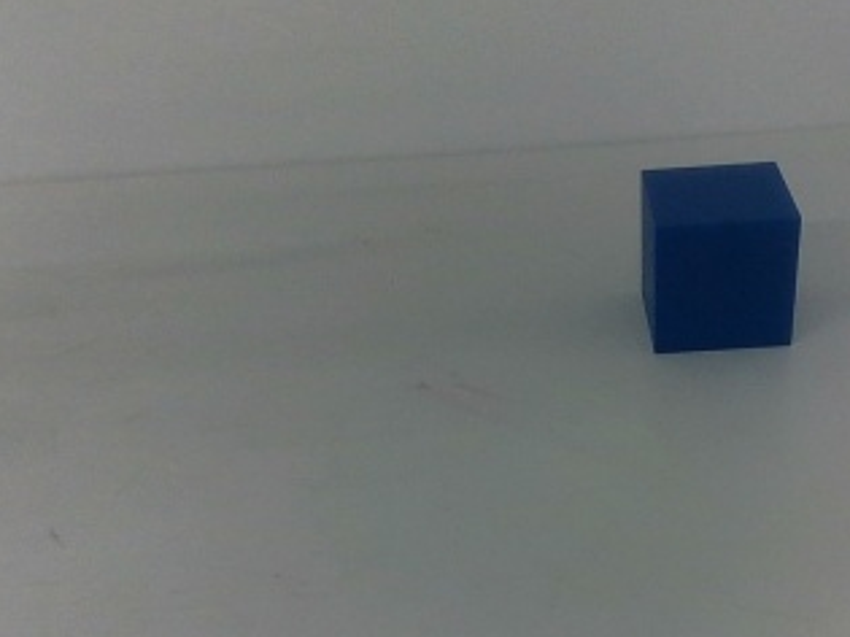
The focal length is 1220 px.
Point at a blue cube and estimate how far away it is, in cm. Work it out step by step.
Position in the image: (721, 255)
Edge pixels: (721, 165), (721, 349)
Apparent size = 349 - 165 = 184 px
Physical size ≈ 6.9 cm
Distance = focal length · physical size / apparent size = 1220 · 6.9 / 184 = 45.8 cm
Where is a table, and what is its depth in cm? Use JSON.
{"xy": [362, 530], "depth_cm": 37.4}
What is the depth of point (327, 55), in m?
0.598
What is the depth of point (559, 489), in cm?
38.5
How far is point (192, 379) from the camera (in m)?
0.455
